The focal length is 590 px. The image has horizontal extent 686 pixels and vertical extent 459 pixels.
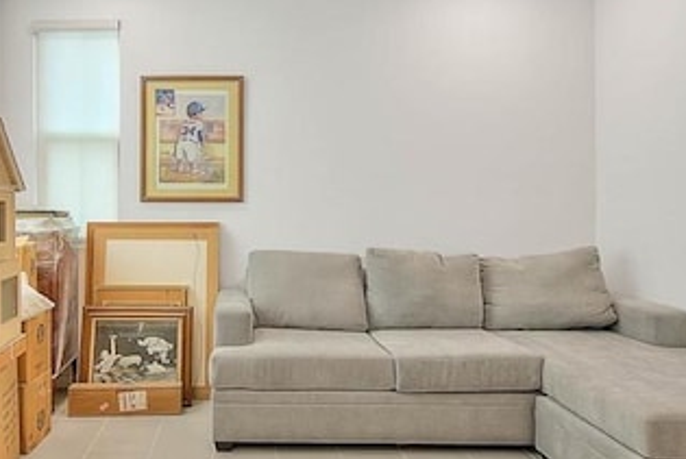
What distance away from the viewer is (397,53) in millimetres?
4023

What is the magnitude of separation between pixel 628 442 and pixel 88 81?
3.52 m

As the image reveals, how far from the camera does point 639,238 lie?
156 inches

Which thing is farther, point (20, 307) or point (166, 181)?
point (166, 181)

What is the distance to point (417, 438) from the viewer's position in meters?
3.13

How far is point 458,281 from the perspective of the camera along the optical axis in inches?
151

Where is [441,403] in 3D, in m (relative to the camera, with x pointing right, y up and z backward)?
(0.45, -0.86, -3.13)

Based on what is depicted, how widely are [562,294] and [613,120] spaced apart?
3.93 feet

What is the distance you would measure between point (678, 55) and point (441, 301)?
186cm

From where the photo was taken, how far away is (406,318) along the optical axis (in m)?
3.70

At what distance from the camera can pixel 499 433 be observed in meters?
3.18

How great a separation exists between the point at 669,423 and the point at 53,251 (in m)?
3.02

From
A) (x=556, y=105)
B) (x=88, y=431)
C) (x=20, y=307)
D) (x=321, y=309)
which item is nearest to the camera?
(x=20, y=307)

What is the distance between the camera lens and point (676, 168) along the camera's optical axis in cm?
360

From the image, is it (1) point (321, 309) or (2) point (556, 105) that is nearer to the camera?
(1) point (321, 309)

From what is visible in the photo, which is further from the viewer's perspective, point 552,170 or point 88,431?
point 552,170

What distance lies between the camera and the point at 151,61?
3745 mm

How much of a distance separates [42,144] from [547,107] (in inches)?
135

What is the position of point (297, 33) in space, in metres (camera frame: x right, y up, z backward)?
(-0.33, 1.32, -3.90)

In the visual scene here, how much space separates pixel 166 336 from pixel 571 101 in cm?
309

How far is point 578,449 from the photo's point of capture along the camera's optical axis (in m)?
2.77

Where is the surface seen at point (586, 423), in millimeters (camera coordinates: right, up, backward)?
(986, -805, -2765)

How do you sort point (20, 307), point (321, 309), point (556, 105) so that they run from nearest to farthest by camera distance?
1. point (20, 307)
2. point (321, 309)
3. point (556, 105)
